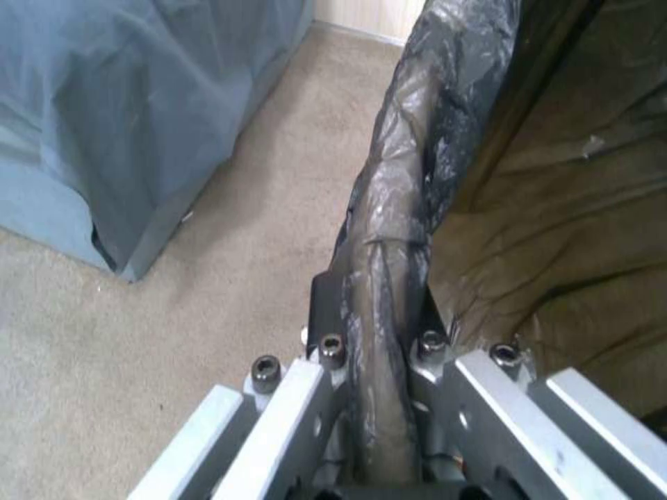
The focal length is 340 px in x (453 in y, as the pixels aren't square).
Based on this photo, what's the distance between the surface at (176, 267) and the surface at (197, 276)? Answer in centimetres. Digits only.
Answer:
3.6
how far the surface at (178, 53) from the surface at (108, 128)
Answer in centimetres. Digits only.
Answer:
9.5
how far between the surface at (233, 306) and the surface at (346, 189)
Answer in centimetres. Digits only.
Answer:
26.0
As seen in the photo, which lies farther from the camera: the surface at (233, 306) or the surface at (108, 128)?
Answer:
surface at (233, 306)
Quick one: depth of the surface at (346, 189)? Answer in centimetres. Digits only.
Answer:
61.5
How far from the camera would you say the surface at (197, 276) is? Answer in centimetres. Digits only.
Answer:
49.1
